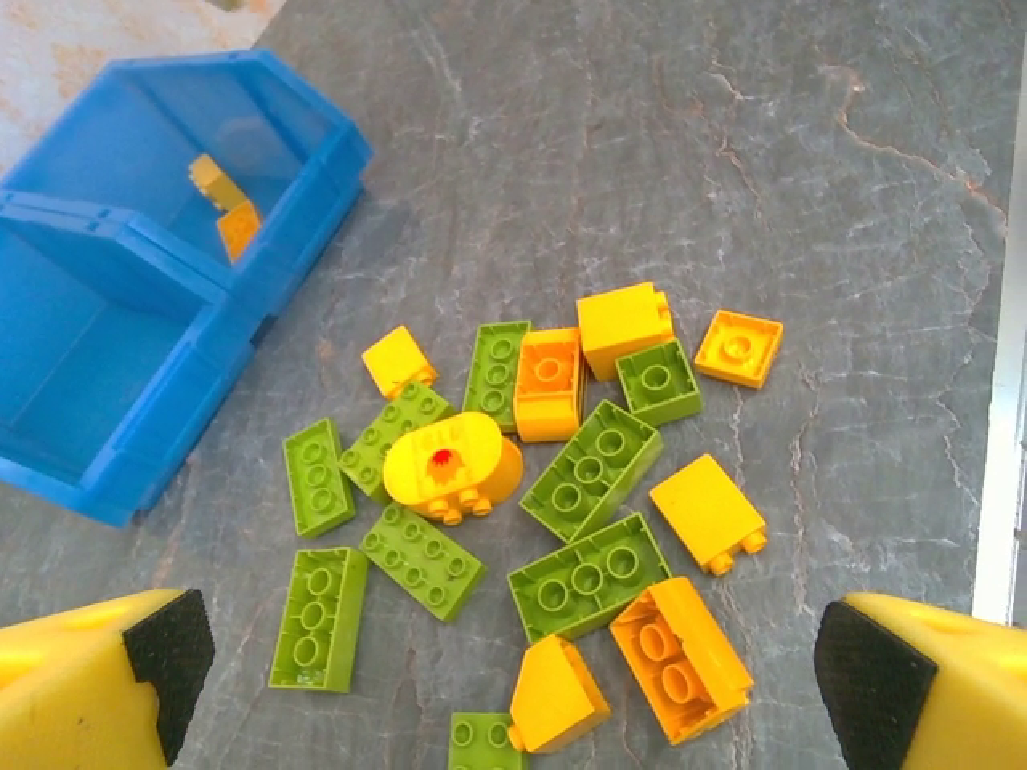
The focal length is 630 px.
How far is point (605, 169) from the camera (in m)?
0.405
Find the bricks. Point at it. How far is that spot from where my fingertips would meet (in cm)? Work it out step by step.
Where the fingertips would meet: at (513, 620), depth ≈ 9.4 cm
Bricks: at (586, 579), depth ≈ 26.8 cm
Ahead = object depth − fingertip depth = 26.8 − 9.4 = 17.4 cm
Right of the fingertips ≈ 3.3 cm
Down from the fingertips ≈ 4.7 cm
Distance = √(ahead² + right² + down²) = √(17.4² + 3.3² + 4.7²) = 18.3 cm
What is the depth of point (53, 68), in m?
0.562
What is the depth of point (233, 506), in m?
0.379
